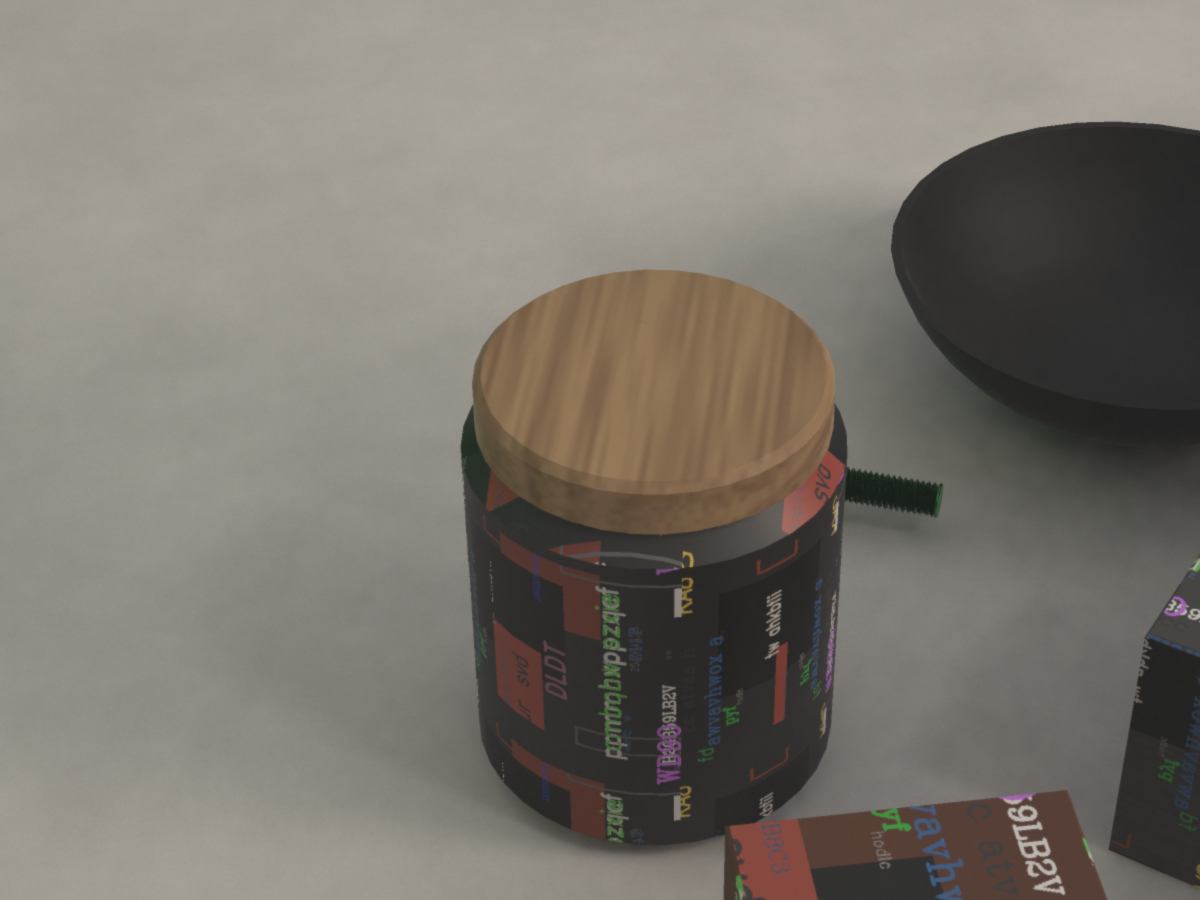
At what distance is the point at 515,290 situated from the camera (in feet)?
2.51

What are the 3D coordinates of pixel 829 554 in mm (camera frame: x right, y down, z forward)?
(52, 24, 556)

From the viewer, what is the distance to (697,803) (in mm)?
575

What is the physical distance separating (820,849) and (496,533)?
10.2cm

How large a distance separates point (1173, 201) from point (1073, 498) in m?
0.12

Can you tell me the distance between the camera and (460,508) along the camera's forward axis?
687mm

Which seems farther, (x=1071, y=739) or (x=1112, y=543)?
(x=1112, y=543)

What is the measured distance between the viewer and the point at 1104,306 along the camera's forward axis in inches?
29.44

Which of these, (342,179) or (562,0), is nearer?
(342,179)

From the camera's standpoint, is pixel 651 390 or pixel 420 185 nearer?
pixel 651 390

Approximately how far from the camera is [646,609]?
0.53 m

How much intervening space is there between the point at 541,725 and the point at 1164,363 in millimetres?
254

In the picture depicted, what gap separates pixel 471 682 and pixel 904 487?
13.0cm

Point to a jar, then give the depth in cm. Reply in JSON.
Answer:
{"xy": [654, 553], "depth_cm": 52.7}

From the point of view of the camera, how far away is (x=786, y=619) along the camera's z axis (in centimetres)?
55.1

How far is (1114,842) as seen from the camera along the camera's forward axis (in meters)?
0.58

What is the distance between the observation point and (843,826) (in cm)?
50.5

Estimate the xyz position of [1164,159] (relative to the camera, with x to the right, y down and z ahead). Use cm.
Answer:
(17.4, -8.9, 75.8)
